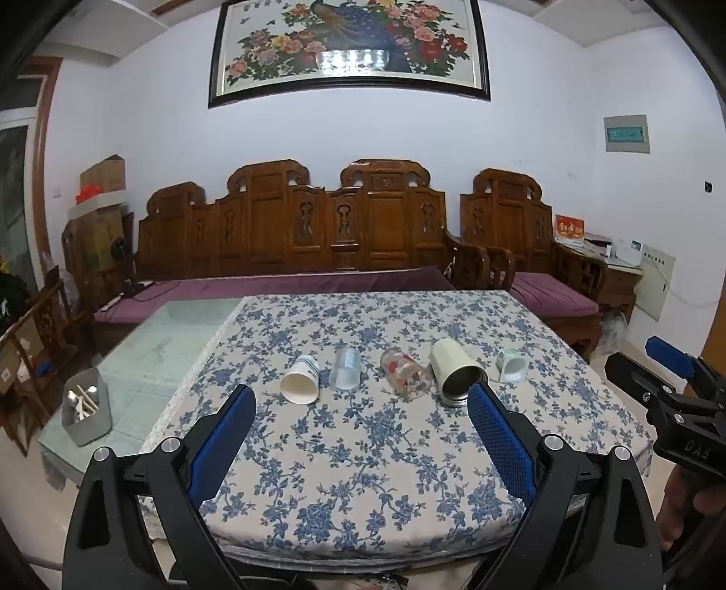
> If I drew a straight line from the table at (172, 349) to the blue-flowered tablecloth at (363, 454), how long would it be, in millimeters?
Approx. 602 mm.
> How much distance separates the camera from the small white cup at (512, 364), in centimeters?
Approx. 52.0 cm.
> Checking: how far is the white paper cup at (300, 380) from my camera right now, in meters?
Approx. 0.477 m.
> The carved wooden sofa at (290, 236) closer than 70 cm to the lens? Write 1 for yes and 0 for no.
0
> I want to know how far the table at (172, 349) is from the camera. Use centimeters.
Approx. 64.5 cm.
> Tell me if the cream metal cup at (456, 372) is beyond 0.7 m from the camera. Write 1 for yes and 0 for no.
0
